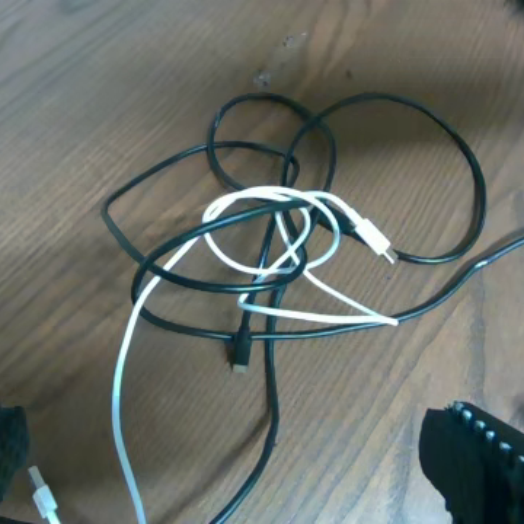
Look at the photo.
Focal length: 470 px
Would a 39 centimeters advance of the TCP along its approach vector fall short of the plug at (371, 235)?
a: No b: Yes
a
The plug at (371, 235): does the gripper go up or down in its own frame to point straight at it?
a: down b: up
a
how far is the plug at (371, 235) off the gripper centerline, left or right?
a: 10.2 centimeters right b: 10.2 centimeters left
a
